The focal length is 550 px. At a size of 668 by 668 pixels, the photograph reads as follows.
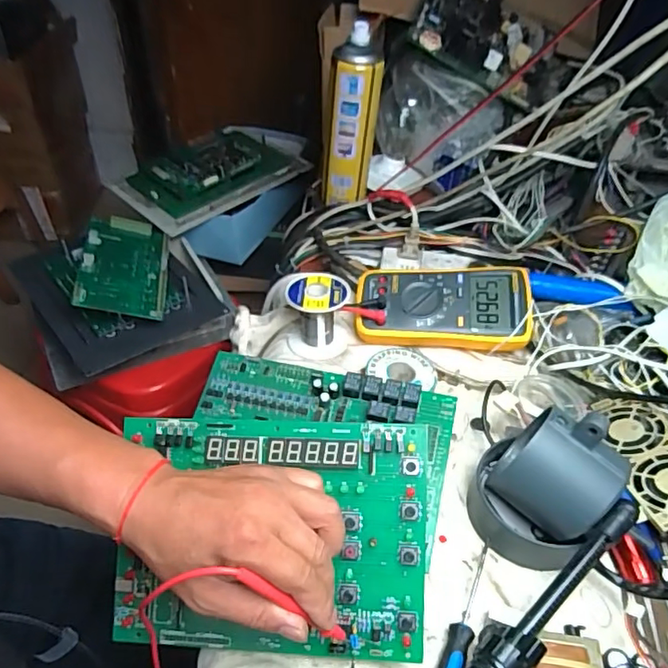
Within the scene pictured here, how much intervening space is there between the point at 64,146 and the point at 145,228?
3.251ft

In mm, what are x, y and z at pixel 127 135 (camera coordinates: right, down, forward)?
(-670, -619, 1874)

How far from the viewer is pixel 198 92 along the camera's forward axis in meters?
1.296

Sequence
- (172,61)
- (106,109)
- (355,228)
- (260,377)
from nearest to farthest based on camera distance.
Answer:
(260,377) → (355,228) → (172,61) → (106,109)

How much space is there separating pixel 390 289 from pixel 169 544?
38.0 cm

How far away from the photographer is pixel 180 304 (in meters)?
0.831

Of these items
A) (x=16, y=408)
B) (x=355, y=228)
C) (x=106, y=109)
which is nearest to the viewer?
(x=16, y=408)

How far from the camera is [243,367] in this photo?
1.688ft

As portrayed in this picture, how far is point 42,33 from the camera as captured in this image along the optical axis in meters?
1.476

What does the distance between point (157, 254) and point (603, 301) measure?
608mm

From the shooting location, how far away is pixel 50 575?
1.701ft

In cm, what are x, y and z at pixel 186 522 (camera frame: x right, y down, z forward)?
(-8.4, 10.8, 29.4)

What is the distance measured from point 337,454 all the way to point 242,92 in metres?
1.157

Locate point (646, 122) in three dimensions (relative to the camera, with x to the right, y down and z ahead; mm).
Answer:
(362, -236, 700)

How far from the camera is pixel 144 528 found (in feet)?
0.991

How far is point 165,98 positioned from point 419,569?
70.28 inches

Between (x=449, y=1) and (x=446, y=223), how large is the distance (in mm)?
360

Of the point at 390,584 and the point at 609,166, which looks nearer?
the point at 390,584

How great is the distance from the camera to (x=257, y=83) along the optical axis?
1.320 m

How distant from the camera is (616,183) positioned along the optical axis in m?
0.684

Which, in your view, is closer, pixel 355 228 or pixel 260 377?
pixel 260 377

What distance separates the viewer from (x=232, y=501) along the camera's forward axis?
0.986 ft

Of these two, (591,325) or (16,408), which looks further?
(591,325)
